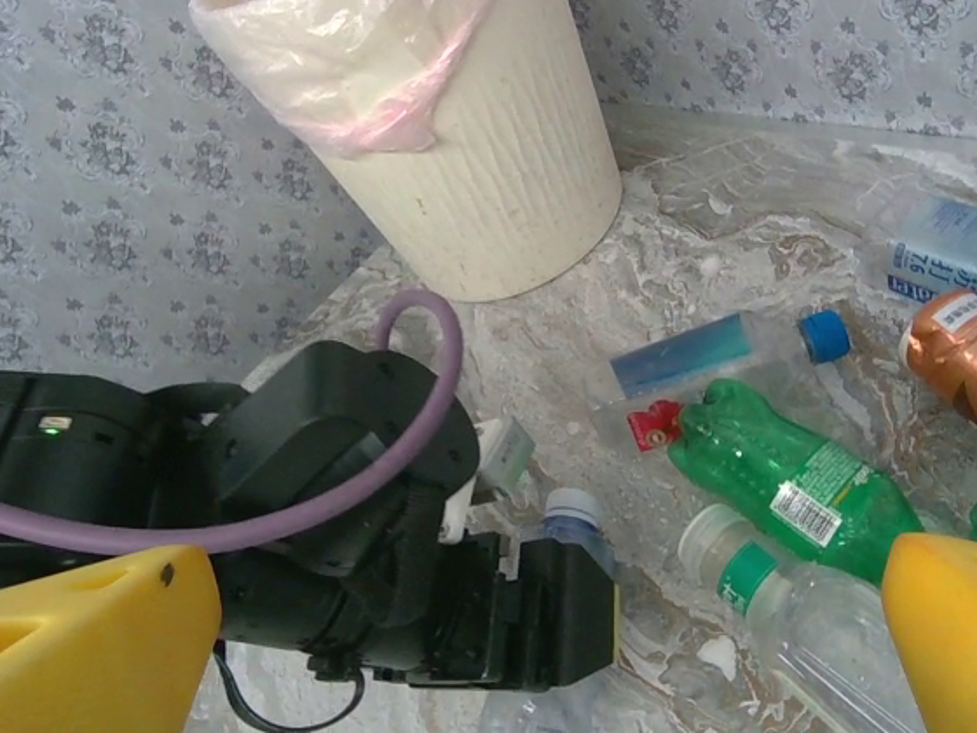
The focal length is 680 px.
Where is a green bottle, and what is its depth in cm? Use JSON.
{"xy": [798, 484], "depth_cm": 33.3}
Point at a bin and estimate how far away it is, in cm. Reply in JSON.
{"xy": [484, 173], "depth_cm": 50.8}
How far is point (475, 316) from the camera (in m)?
0.61
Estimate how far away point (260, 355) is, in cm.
75.0
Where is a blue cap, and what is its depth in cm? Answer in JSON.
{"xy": [826, 335], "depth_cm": 40.9}
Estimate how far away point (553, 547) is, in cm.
31.2
